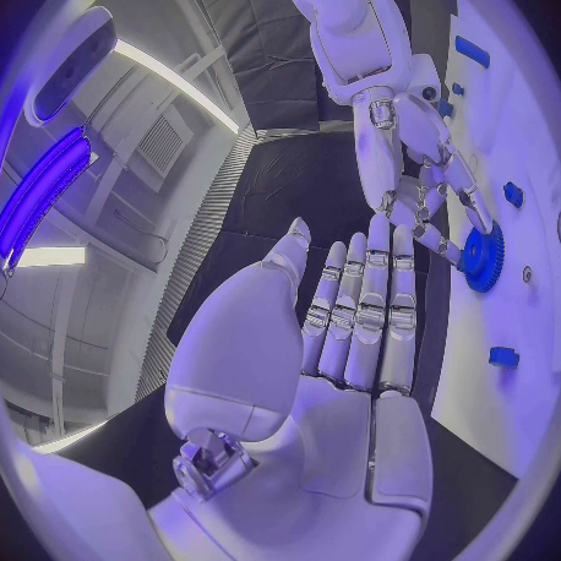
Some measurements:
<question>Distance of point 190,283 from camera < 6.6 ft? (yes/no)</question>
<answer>yes</answer>
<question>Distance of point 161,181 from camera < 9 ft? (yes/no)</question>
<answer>yes</answer>
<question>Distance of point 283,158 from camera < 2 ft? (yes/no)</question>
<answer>no</answer>
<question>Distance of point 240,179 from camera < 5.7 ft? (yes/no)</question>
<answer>yes</answer>
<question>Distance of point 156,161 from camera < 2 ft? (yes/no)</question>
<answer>no</answer>
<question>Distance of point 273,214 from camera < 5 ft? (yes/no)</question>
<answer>yes</answer>
